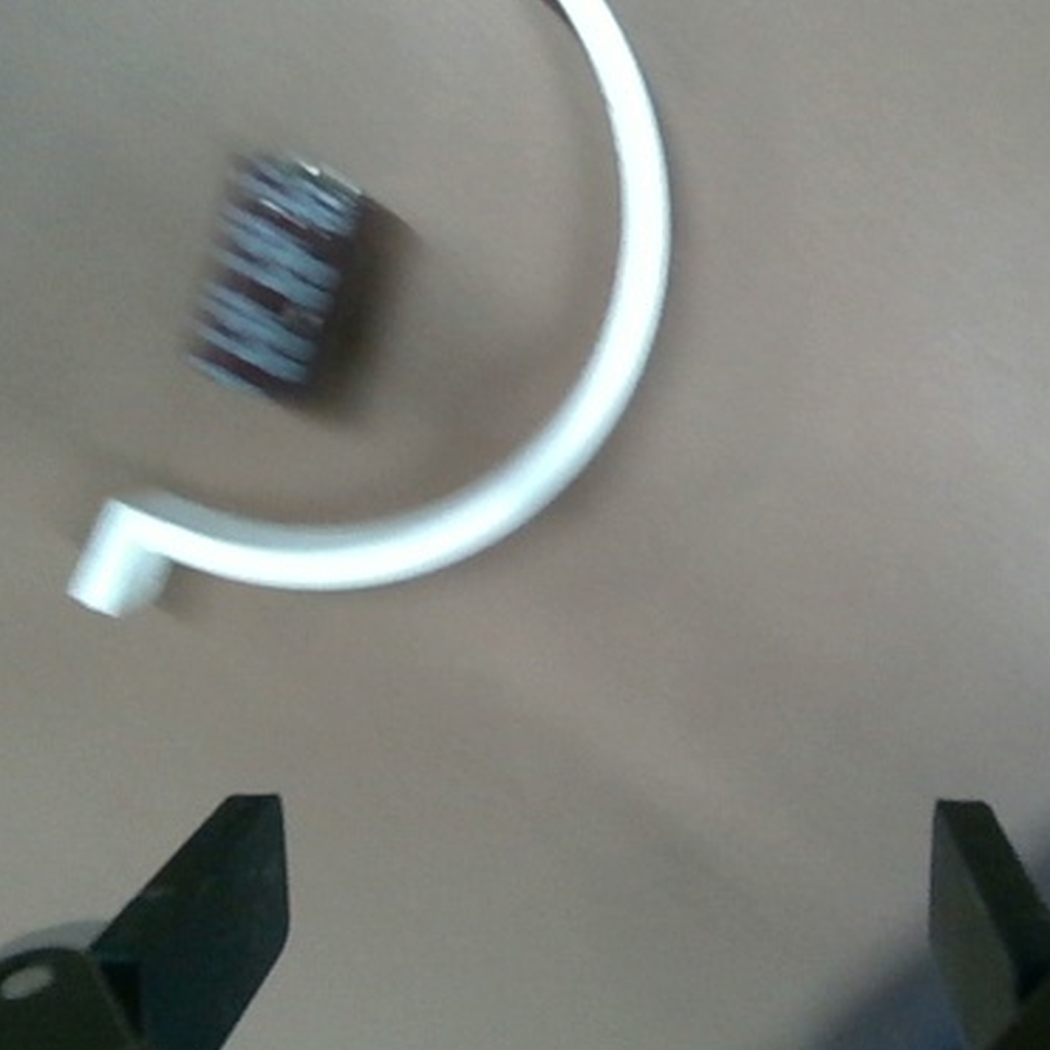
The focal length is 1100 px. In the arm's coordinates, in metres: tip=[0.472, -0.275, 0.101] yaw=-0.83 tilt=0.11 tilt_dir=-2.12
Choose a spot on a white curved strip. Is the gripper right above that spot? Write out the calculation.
White curved strip: pixel (148, 533)
Going straight down, the gripper lands at: (622, 614)
Offset right in the image ≈ -0.103 m
Offset up in the image ≈ 0.029 m
Image right, in the arm's axes = (cos(yaw), sin(yaw)) = (cos(-0.83), sin(-0.83)) = (0.675, -0.738)
Image up, in the arm's axes = (-sin(yaw), cos(yaw)) = (0.738, 0.675)
Move = offset right · image right + offset up · image up = -0.103 · (0.675, -0.738) + 0.029 · (0.738, 0.675) = (-0.048, 0.096) m
New position = tip + move = (0.472, -0.275) + (-0.048, 0.096) = (0.424, -0.179) m
Length of the move = √((-0.048)² + 0.096²) = 0.107 m
Lined up (within 0.02 m)? 0.107 ≥ 0.02, so no
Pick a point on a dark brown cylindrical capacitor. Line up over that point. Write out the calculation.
Dark brown cylindrical capacitor: pixel (292, 222)
Going straight down, the gripper lands at: (622, 614)
Offset right in the image ≈ -0.064 m
Offset up in the image ≈ 0.096 m
Image right, in the arm's axes = (cos(yaw), sin(yaw)) = (cos(-0.83), sin(-0.83)) = (0.675, -0.738)
Image up, in the arm's axes = (-sin(yaw), cos(yaw)) = (0.738, 0.675)
Move = offset right · image right + offset up · image up = -0.064 · (0.675, -0.738) + 0.096 · (0.738, 0.675) = (0.028, 0.112) m
New position = tip + move = (0.472, -0.275) + (0.028, 0.112) = (0.500, -0.163) m
Length of the move = √(0.028² + 0.112²) = 0.115 m
Lined up before the move (within 0.02 m)? 0.115 ≥ 0.02, so no
